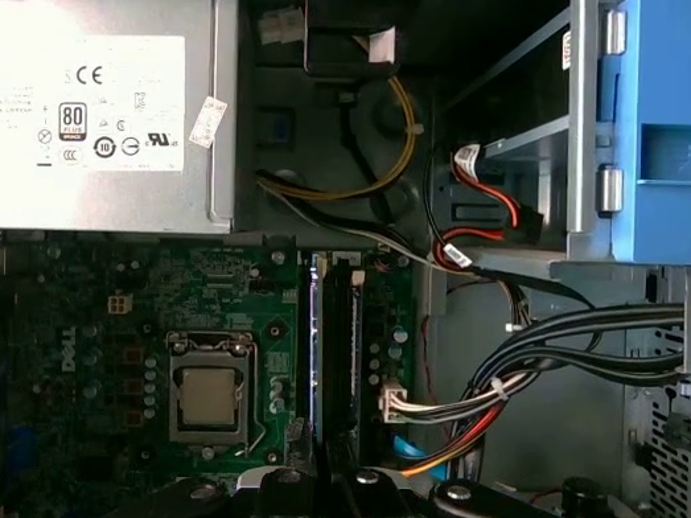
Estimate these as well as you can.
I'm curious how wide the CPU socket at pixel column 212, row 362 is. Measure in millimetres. About 47 mm.
